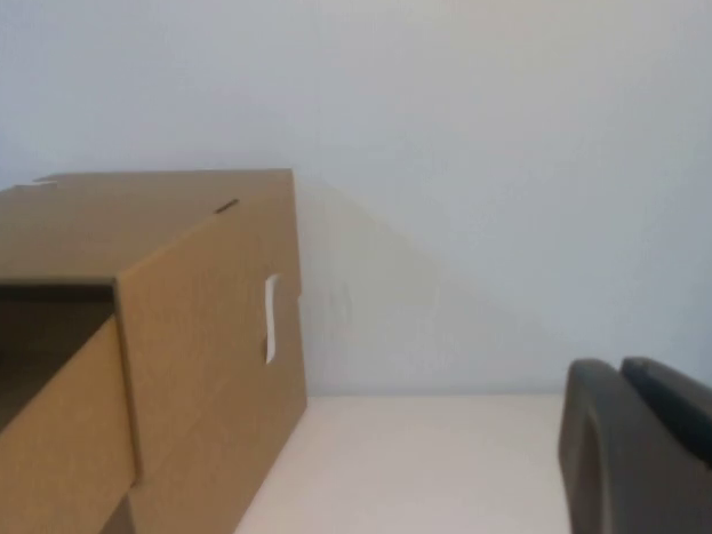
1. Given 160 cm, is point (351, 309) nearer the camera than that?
Yes.
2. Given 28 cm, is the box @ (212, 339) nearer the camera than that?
No.
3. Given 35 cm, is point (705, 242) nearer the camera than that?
No.
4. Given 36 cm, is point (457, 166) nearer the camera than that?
No.
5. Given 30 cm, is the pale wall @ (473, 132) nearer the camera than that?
No.
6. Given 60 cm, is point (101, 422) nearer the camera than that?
Yes.
